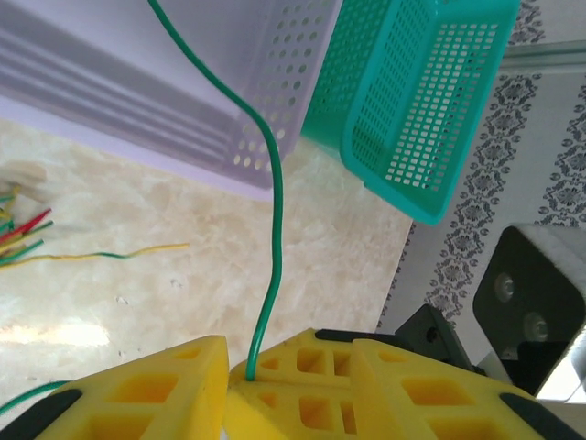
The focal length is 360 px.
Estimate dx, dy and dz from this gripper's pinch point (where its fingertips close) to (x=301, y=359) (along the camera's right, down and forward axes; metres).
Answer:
(0.005, 0.015, 0.037)

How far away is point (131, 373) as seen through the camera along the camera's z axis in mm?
71

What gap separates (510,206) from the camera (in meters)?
0.634

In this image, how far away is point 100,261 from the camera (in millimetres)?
296

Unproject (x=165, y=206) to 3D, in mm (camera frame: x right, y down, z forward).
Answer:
(-110, -15, 325)

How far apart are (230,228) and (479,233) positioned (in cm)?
49.9

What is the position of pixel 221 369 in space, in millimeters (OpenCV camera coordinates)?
(-16, 35, 87)

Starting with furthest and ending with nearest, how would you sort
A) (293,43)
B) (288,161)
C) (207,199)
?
1. (288,161)
2. (207,199)
3. (293,43)

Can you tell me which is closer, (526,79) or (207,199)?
(207,199)

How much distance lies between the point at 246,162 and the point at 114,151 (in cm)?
13.6

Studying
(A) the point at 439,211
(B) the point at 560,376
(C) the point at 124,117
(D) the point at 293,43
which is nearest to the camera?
(B) the point at 560,376

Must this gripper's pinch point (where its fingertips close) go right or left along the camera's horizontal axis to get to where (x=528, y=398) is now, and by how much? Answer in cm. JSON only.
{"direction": "right", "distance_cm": 4.2}

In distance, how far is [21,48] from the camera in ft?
0.748

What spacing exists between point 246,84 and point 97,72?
0.436ft

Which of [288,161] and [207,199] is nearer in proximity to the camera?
[207,199]

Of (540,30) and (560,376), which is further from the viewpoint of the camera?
(540,30)

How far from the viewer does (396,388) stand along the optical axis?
6.6 cm

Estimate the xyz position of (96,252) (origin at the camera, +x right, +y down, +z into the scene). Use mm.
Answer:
(-156, 24, 293)

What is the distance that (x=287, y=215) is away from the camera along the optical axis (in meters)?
0.435

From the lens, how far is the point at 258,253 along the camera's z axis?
0.417m

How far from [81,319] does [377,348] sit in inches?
11.51

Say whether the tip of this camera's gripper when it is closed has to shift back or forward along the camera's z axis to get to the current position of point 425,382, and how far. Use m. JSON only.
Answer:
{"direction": "back", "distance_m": 0.022}

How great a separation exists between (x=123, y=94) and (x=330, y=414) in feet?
0.880

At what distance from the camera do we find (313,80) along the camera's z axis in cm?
29.8

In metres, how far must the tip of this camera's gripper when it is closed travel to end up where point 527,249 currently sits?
0.078

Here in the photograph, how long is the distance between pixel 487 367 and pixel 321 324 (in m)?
0.428

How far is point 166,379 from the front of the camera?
0.071 metres
